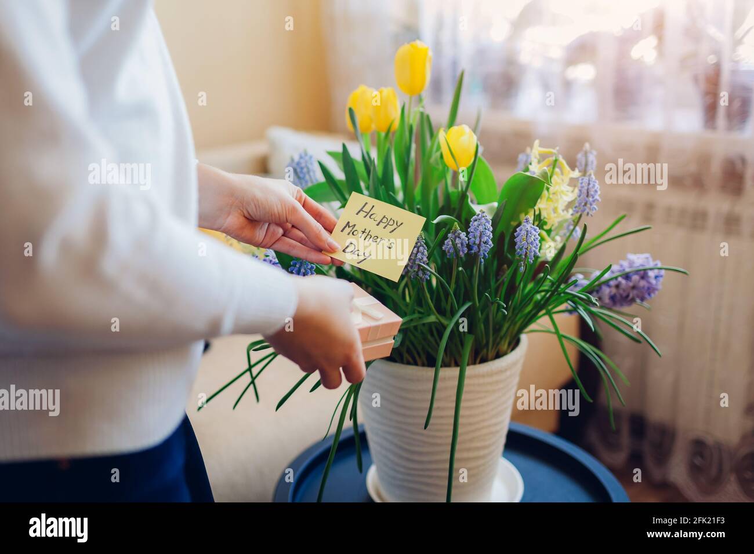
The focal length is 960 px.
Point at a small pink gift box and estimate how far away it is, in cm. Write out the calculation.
Pixel: (373, 324)
Opposite edges: (352, 283), (385, 357)
Span in the image = sqrt((385 - 352)^2 + (357 - 283)^2) = 81 px
Actual span ≈ 7.3 cm
Depth = focal length * actual span / span in the image = 960 * 7.3 / 81 = 86.5 cm
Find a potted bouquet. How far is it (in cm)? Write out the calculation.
Pixel: (465, 285)
Opposite edges: (450, 496), (461, 75)
Span in the image = sqrt((461 - 450)^2 + (496 - 75)^2) = 421 px
Actual span ≈ 42.0 cm
Depth = focal length * actual span / span in the image = 960 * 42.0 / 421 = 95.8 cm
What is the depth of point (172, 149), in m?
0.751
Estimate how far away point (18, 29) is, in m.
0.654
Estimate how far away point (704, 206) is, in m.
1.544
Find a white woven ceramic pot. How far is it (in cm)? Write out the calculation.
Pixel: (431, 445)
Opposite edges: (374, 462), (517, 383)
Span in the image = sqrt((517 - 374)^2 + (462 - 383)^2) = 163 px
Actual span ≈ 16.3 cm
Depth = focal length * actual span / span in the image = 960 * 16.3 / 163 = 96.0 cm
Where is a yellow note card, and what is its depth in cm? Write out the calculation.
Pixel: (376, 235)
Opposite edges: (338, 221), (412, 250)
Span in the image = sqrt((412 - 338)^2 + (250 - 221)^2) = 79 px
Actual span ≈ 7.4 cm
Depth = focal length * actual span / span in the image = 960 * 7.4 / 79 = 89.9 cm
